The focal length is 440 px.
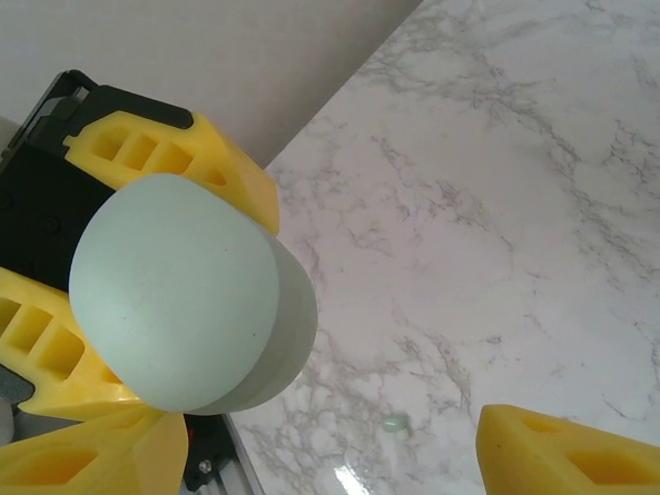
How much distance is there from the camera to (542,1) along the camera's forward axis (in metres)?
0.564

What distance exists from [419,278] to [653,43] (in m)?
0.340

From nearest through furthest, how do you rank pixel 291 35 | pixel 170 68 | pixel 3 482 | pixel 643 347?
pixel 3 482 → pixel 643 347 → pixel 170 68 → pixel 291 35

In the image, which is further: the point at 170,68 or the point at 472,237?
the point at 170,68

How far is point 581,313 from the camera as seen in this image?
0.367 meters

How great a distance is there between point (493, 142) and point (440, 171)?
0.066 meters

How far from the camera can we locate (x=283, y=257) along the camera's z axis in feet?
0.284

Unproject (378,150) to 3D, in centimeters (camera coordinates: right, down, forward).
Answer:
(6.6, -13.1, 59.5)

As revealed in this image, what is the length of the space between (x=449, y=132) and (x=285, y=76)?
1.041ft

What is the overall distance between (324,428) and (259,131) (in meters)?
0.504

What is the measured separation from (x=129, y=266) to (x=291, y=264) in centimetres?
3.2

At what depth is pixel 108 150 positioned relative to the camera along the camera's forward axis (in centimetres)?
12.5

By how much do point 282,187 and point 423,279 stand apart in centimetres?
29.6

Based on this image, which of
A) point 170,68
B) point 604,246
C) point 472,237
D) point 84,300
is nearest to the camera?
point 84,300

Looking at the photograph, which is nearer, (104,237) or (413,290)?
(104,237)

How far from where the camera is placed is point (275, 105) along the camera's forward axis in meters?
0.740

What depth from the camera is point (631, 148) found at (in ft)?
1.347

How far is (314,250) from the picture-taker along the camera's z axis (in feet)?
1.873

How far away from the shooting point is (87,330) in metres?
0.090

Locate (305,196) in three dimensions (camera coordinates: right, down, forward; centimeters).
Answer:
(-3.5, -7.3, 63.1)

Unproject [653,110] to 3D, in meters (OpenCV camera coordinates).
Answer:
(0.308, -0.130, 0.416)

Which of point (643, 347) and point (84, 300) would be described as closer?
point (84, 300)

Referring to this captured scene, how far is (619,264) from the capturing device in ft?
1.211
